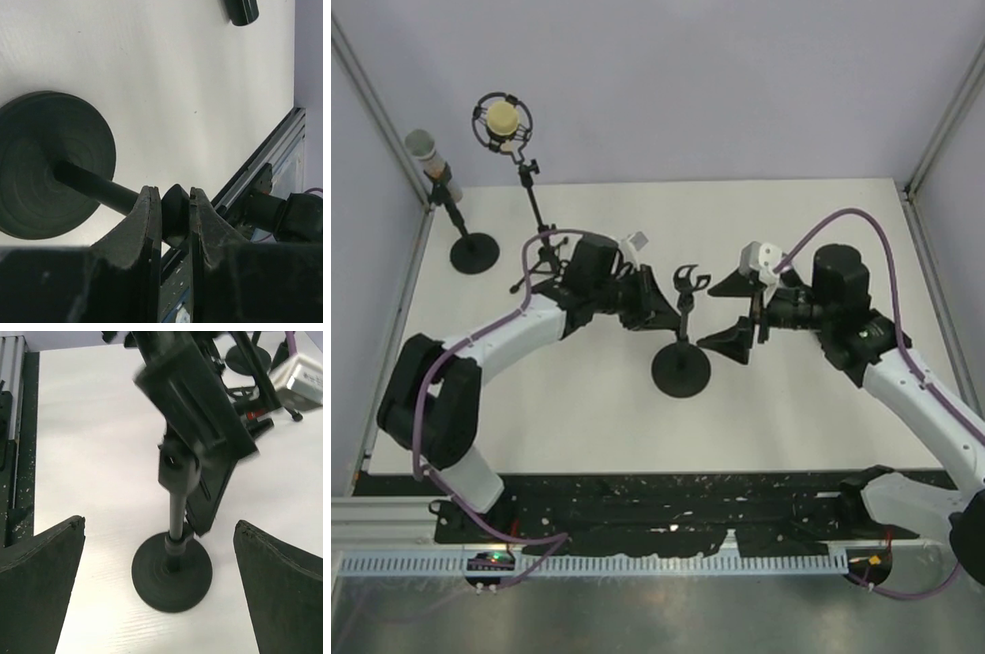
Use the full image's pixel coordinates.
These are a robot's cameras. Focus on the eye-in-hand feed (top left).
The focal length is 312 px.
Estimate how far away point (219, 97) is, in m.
0.42
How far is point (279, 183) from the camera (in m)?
0.69
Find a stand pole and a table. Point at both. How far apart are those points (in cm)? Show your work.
Stand pole: at (97, 188), depth ≈ 19.7 cm
Table: at (125, 43), depth ≈ 27.7 cm
Offset across the image ≈ 12.1 cm
Depth offset = 27.7 - 19.7 = 8.0 cm
Distance = sqrt(offset across the image^2 + depth offset^2) = sqrt(12.1^2 + 8.0^2) = 14.5 cm
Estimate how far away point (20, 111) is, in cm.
20.6
